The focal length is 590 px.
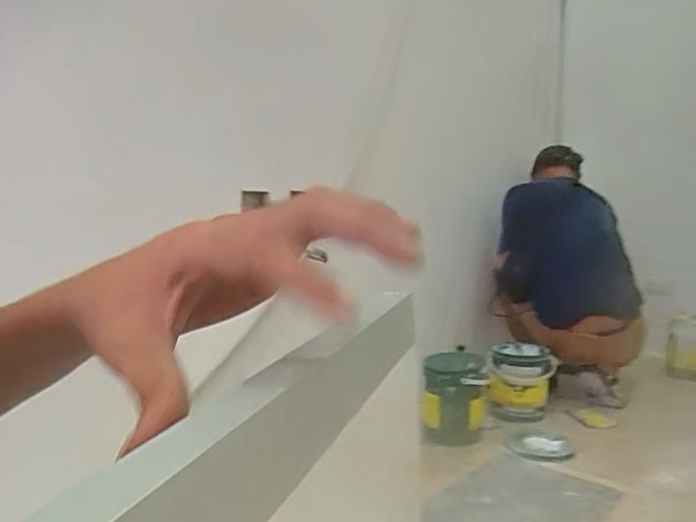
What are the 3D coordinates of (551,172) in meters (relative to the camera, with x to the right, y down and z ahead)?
(0.798, -0.346, 2.293)

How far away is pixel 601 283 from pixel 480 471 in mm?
841

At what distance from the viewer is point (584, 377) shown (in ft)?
6.485

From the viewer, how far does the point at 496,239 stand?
2.144 m

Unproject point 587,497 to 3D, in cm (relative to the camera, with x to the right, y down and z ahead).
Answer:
(54.7, 53.9, 132.9)

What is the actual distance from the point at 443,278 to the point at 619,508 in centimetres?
108.3

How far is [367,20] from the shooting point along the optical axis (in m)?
1.077

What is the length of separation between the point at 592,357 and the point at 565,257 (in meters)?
0.354

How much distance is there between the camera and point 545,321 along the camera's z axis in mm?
2007

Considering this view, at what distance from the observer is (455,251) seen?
2.191 meters

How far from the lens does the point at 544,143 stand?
261.1 cm

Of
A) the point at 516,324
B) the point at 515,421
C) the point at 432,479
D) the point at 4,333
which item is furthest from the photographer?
the point at 516,324

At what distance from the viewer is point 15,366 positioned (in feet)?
1.161

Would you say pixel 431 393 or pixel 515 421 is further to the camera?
pixel 515 421

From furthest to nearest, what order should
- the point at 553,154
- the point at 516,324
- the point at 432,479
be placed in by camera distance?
1. the point at 553,154
2. the point at 516,324
3. the point at 432,479

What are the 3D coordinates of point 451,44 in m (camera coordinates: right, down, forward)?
(0.237, -0.492, 1.341)

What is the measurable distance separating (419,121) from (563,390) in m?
1.110

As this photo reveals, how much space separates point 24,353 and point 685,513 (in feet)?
4.126

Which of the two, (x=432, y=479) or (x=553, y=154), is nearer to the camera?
(x=432, y=479)

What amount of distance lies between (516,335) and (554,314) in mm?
147

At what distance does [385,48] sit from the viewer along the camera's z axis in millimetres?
1175

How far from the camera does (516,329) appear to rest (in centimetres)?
203.9

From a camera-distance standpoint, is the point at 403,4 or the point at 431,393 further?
the point at 431,393
